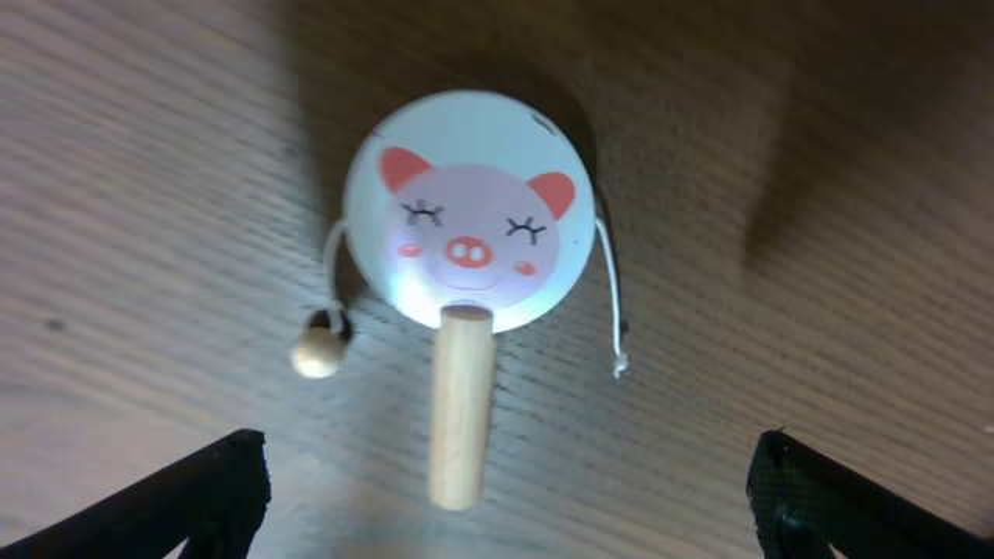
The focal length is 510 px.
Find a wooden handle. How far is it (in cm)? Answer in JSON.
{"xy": [463, 342], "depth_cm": 10.9}
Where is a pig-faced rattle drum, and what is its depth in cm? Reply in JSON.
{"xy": [471, 222], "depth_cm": 10.0}
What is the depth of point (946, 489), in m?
0.151
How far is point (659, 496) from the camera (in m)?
0.153
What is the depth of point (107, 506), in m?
0.064
